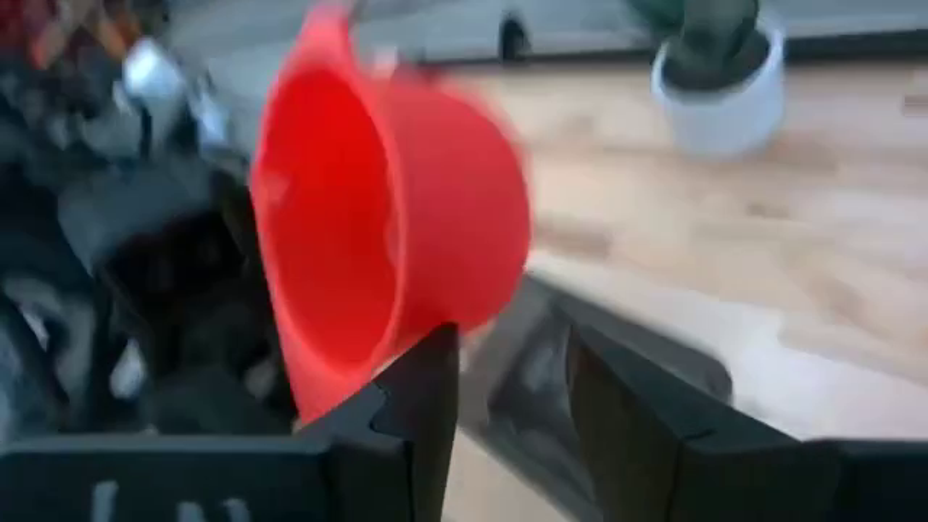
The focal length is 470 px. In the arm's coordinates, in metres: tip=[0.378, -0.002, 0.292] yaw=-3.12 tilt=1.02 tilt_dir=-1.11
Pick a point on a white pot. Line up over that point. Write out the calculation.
White pot: at (727, 121)
Where the gripper would land: (735, 468)
Gap right in the picture ~ 0.068 m
Gap up in the picture ~ 0.255 m
Picture right, in the arm's axes = (cos(yaw), sin(yaw)) = (cos(-3.12), sin(-3.12)) = (-1.000, -0.022)
Picture up, in the arm's axes = (-sin(yaw), cos(yaw)) = (0.022, -1.000)
Move = gap right * picture right + gap up * picture up = 0.068 * (-1.000, -0.022) + 0.255 * (0.022, -1.000) = (-0.062, -0.256) m
Goal = tip + move = (0.378, -0.002) + (-0.062, -0.256) = (0.316, -0.258) m
Length of the move = sqrt((-0.062)**2 + (-0.256)**2) = 0.263 m
Lined up before moving (within 0.02 m)? 0.263 >= 0.02, so no
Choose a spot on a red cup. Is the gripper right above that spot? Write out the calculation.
Red cup: at (437, 158)
Where the gripper would land: (735, 468)
Gap right in the picture ~ 0.003 m
Gap up in the picture ~ 0.031 m
Picture right, in the arm's axes = (cos(yaw), sin(yaw)) = (cos(-3.12), sin(-3.12)) = (-1.000, -0.022)
Picture up, in the arm's axes = (-sin(yaw), cos(yaw)) = (0.022, -1.000)
Move = gap right * picture right + gap up * picture up = 0.003 * (-1.000, -0.022) + 0.031 * (0.022, -1.000) = (-0.002, -0.031) m
Goal = tip + move = (0.378, -0.002) + (-0.002, -0.031) = (0.376, -0.033) m
Length of the move = sqrt((-0.002)**2 + (-0.031)**2) = 0.031 m
Lined up (within 0.02 m)? 0.031 >= 0.02, so no
